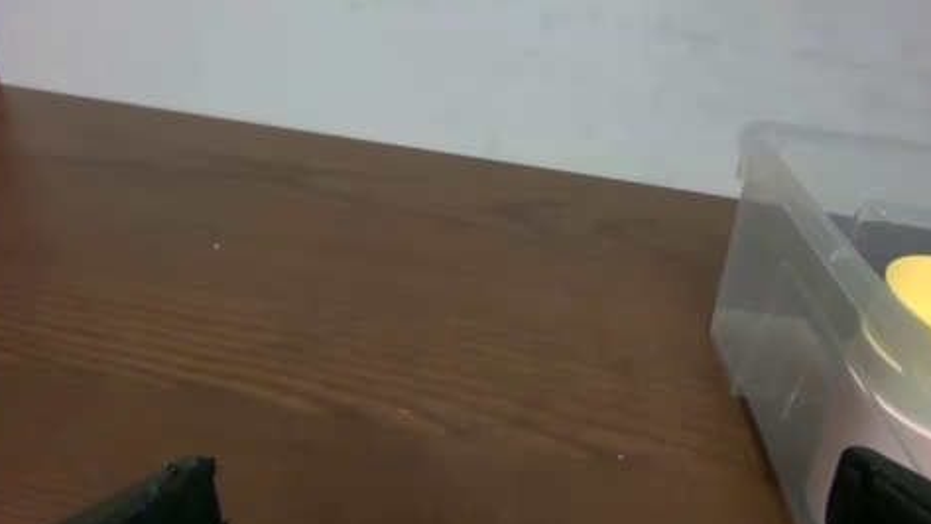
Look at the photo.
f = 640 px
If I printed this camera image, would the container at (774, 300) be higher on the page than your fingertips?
yes
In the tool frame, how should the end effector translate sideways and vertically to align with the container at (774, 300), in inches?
5.1 inches right and 3.3 inches down
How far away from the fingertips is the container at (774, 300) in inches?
~10.1 inches
